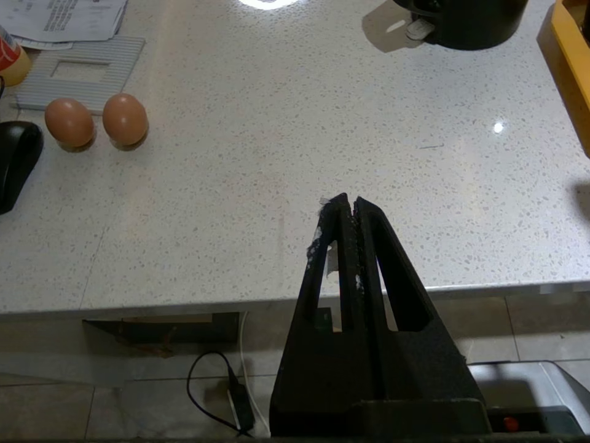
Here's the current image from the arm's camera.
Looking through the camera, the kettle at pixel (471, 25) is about 17.7 inches away.
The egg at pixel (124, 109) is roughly 1.8 inches across.
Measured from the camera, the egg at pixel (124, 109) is 16.7 inches away.
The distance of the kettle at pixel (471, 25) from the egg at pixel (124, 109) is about 15.7 inches.
